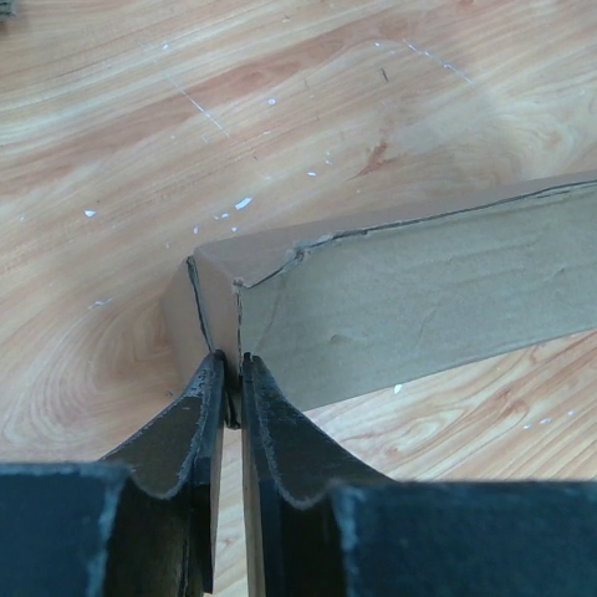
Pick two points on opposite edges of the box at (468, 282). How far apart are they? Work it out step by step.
Physical span ~ 5.1 cm
Edge pixels: (453, 200), (482, 357)
Apparent span = sqrt((482 - 453)**2 + (357 - 200)**2) = 160 px
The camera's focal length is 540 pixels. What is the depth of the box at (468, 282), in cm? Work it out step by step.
Depth = focal length * physical span / apparent span = 540 * 5.1 / 160 = 17.2 cm
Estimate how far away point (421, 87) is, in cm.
28.1
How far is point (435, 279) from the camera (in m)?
0.17
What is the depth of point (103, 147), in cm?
24.2
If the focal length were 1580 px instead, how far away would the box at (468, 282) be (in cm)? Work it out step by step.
Depth = focal length * physical span / apparent span = 1580 * 5.1 / 160 = 50.4 cm
